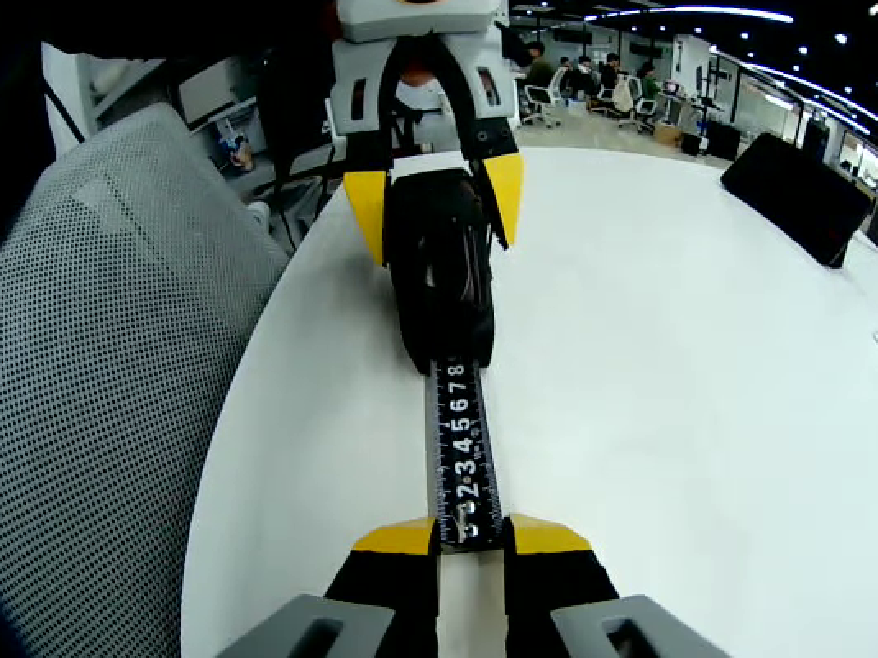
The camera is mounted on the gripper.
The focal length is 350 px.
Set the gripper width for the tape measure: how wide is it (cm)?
around 2.4 centimeters
